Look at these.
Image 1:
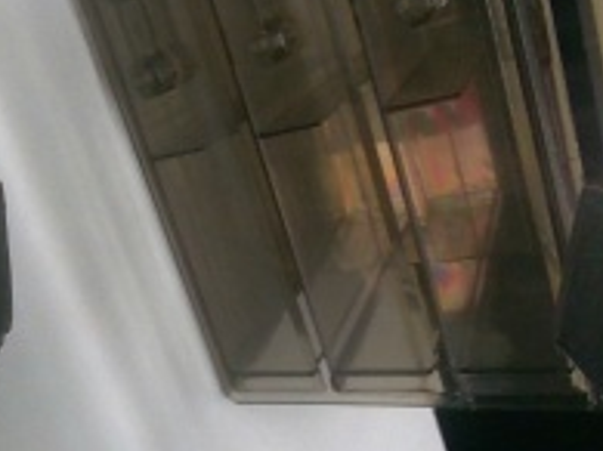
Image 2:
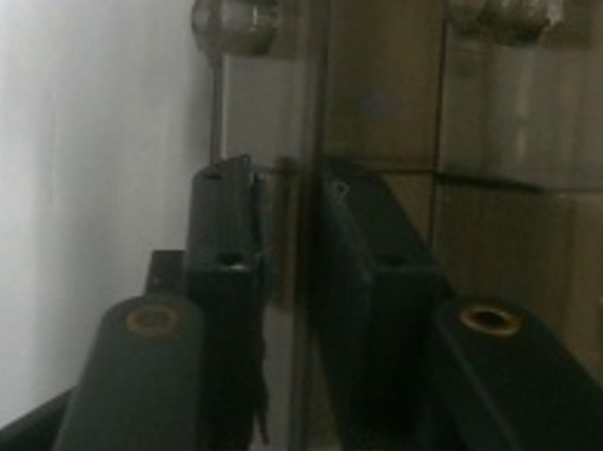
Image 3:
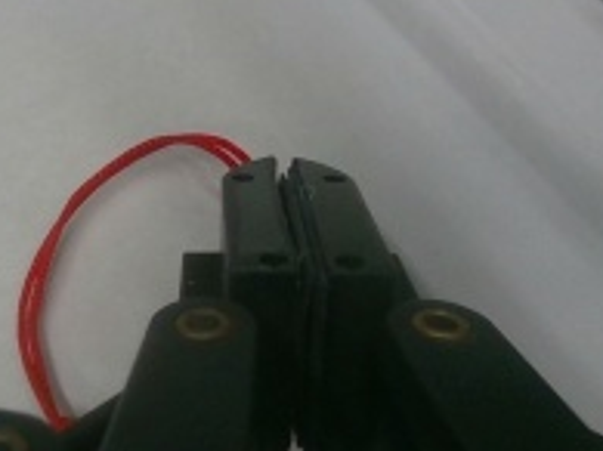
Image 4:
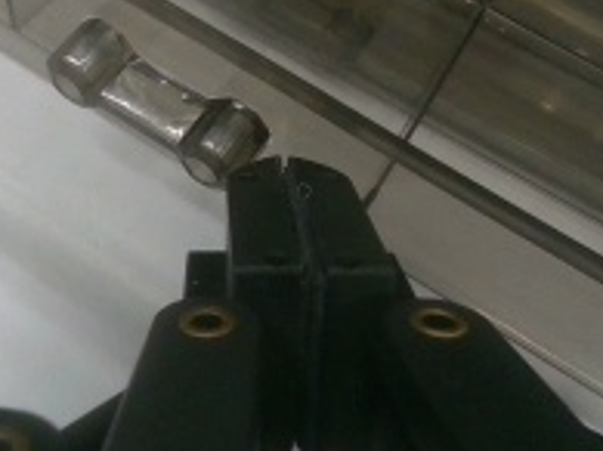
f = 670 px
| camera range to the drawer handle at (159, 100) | 3.5 in. |
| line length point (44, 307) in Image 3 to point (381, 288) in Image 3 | 2.6 in. |
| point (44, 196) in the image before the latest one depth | 4.7 in. |
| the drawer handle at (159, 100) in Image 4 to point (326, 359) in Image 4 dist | 1.6 in. |
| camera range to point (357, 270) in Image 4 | 2.9 in. |
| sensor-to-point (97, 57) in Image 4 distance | 3.4 in. |
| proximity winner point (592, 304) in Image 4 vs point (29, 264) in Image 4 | Point (592, 304) in Image 4. |
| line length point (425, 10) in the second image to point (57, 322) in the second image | 4.4 in. |
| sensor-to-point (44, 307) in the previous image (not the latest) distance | 4.4 in. |
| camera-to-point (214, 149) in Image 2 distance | 6.3 in. |
